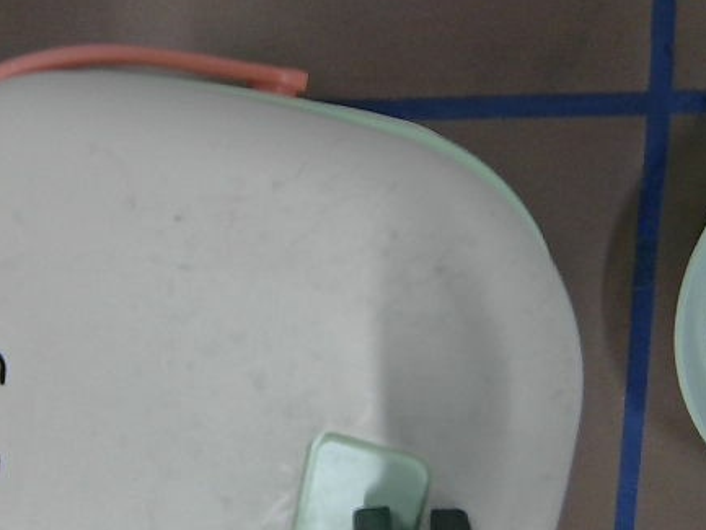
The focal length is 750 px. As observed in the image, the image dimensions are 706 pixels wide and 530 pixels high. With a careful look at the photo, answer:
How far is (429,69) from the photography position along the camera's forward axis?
34.2 cm

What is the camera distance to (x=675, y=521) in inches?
14.99

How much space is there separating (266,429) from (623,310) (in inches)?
9.11

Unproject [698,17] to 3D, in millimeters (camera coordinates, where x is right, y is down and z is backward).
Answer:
(150, -108, -327)

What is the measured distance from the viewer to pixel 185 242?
0.591 ft

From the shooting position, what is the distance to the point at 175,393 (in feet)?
0.610

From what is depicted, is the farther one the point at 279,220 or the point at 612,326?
the point at 612,326

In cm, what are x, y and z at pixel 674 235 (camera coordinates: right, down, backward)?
(14.9, -1.4, -34.9)

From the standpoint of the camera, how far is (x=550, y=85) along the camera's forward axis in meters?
0.339

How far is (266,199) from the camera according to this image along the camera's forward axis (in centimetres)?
17.7

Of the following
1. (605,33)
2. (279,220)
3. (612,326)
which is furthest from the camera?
(612,326)

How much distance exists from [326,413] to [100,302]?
0.202ft

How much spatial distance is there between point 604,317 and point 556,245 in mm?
43

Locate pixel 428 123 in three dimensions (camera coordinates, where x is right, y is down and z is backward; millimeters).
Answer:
(35, -65, -348)

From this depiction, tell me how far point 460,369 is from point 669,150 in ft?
0.697

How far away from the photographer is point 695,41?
32.9 centimetres

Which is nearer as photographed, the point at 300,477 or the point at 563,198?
the point at 300,477

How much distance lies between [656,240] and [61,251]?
0.883ft

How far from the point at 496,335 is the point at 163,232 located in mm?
84

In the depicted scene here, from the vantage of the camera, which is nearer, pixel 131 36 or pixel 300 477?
pixel 300 477

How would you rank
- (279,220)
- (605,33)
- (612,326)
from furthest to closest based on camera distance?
(612,326) > (605,33) > (279,220)

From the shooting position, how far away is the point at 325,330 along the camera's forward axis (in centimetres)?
17.9

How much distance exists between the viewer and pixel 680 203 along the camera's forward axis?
34.5 cm
